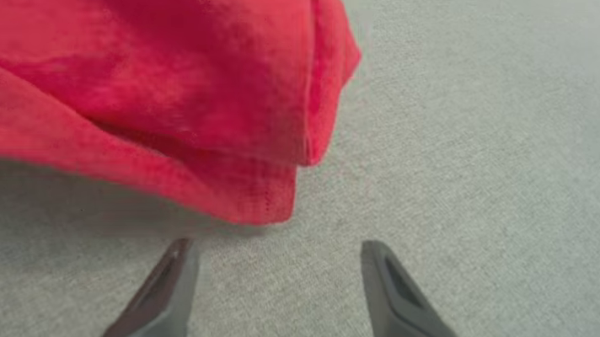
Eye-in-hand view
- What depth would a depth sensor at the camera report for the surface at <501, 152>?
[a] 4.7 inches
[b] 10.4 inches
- b
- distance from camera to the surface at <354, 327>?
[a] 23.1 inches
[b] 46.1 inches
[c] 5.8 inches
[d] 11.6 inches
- c
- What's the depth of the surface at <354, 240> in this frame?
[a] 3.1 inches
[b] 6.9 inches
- b
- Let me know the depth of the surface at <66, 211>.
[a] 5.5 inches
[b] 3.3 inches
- a
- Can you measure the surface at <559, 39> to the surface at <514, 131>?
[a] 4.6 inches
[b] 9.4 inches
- b
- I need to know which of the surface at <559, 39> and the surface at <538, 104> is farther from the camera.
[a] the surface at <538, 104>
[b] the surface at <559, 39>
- b
